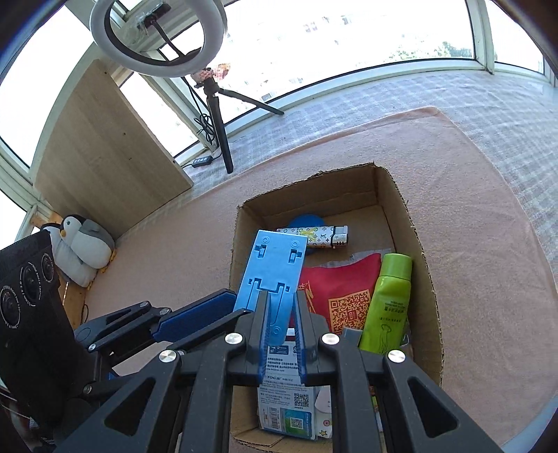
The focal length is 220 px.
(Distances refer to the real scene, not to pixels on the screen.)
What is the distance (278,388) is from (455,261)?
218mm

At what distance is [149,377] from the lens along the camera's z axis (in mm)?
53

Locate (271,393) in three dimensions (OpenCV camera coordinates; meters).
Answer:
(-0.008, 0.136, 0.158)

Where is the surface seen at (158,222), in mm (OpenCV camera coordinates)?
(-297, -47, 465)

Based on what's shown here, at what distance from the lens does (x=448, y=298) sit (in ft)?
0.533

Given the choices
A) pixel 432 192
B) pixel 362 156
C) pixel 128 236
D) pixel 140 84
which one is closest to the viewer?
pixel 432 192

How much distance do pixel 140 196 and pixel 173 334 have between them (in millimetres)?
494

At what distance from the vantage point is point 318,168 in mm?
314

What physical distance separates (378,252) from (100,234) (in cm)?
71.1

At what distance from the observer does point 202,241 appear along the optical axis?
35.4 cm

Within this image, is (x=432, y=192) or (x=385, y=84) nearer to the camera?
(x=432, y=192)

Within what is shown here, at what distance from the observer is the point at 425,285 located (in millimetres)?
134

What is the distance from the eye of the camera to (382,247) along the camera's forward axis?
214 mm

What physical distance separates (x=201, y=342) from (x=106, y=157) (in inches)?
21.00

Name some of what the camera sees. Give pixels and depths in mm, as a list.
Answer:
- open cardboard box [424, 265]: 136 mm
- blue plastic stand [272, 275]: 138 mm
- red pouch [344, 282]: 178 mm
- patterned lighter [314, 237]: 225 mm
- green bottle [389, 300]: 150 mm
- pink carpet [181, 251]: 370 mm

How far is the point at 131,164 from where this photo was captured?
39.5 cm

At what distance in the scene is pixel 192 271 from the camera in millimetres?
332

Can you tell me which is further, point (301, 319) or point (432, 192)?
point (432, 192)
